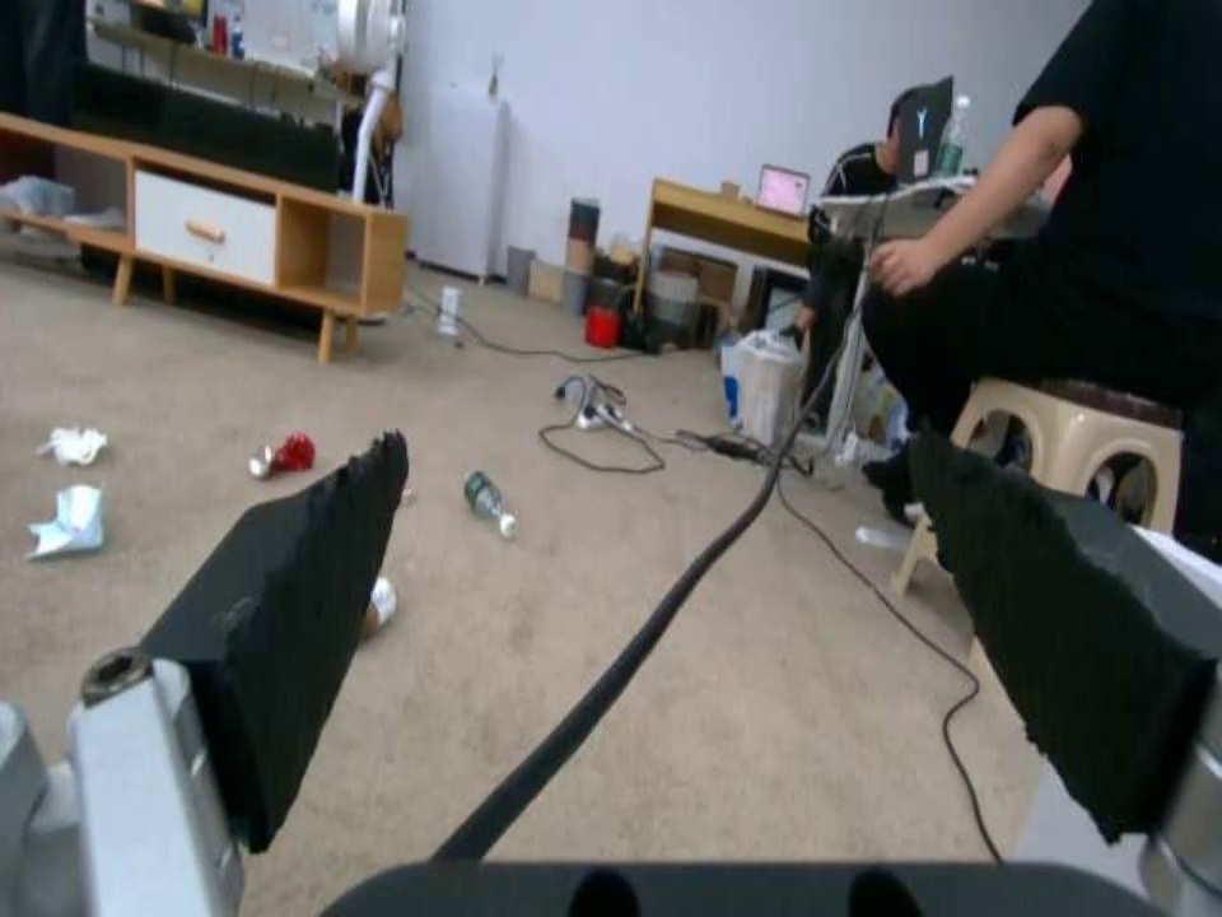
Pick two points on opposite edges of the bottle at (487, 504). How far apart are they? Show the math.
Physical span ≈ 14.6 cm
Opposite edges: (470, 475), (508, 538)
Span in the image = √((508 - 470)² + (538 - 475)²) = 74 px
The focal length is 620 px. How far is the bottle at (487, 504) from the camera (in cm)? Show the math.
Depth = focal length × physical span / span in the image = 620 × 14.6 / 74 = 122.3 cm
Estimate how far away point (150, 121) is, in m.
2.201
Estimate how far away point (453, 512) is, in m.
1.303
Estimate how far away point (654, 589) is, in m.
1.223
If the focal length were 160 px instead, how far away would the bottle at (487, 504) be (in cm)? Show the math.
Depth = focal length × physical span / span in the image = 160 × 14.6 / 74 = 31.6 cm
